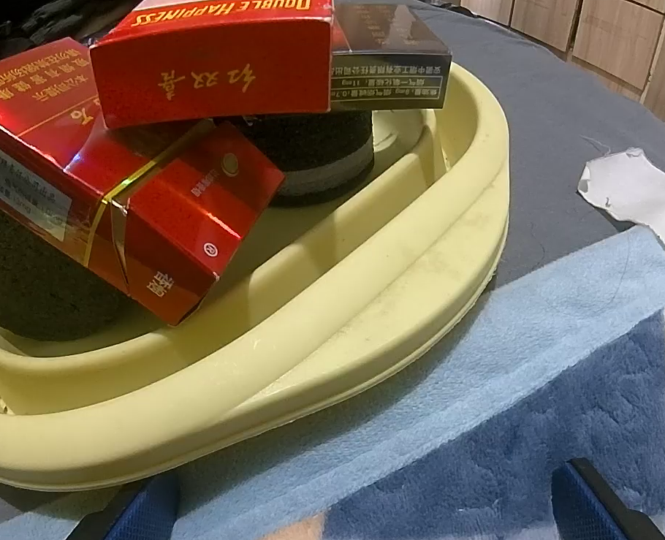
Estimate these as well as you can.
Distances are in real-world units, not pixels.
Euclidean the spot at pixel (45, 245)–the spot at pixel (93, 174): 4.2 centimetres
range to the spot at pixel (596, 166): 18.8 centimetres
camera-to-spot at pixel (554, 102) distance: 24.8 centimetres
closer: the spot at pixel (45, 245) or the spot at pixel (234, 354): the spot at pixel (234, 354)
